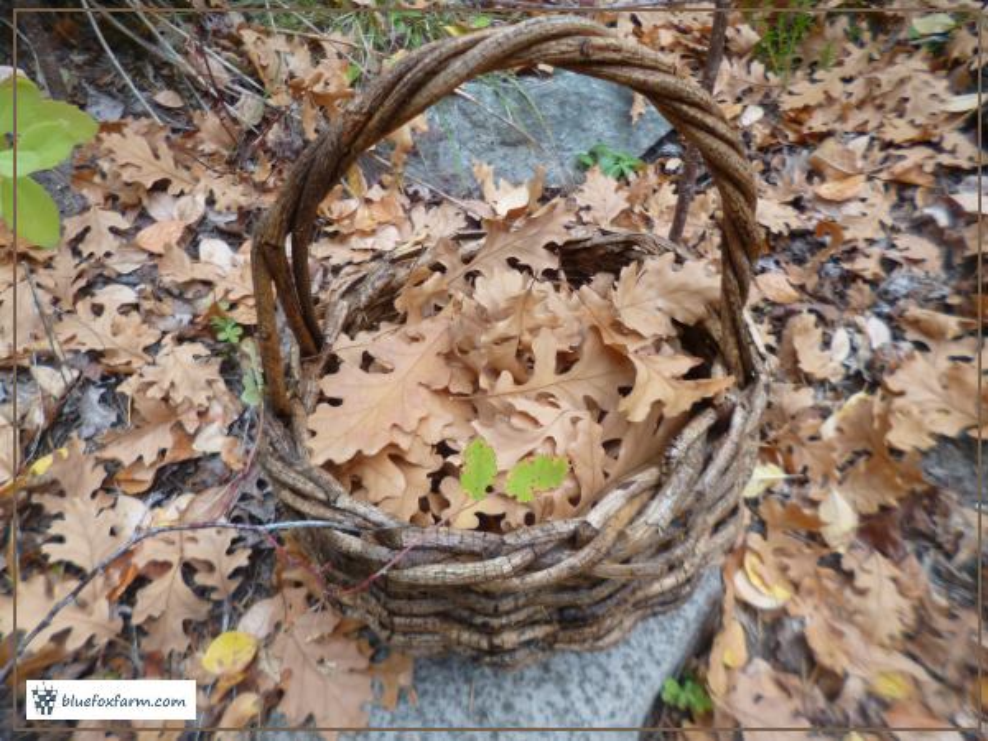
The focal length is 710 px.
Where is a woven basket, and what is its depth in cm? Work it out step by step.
Location: (549, 555)
Endpoints: (499, 32), (519, 664)
Apparent span = √((519 − 499)² + (664 − 32)²) = 632 px
Physical span ≈ 37.0 cm
Depth = focal length × physical span ÷ apparent span = 710 × 37.0 ÷ 632 = 41.6 cm
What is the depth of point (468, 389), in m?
0.550
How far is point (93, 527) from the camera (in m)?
0.553
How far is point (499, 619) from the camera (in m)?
0.419
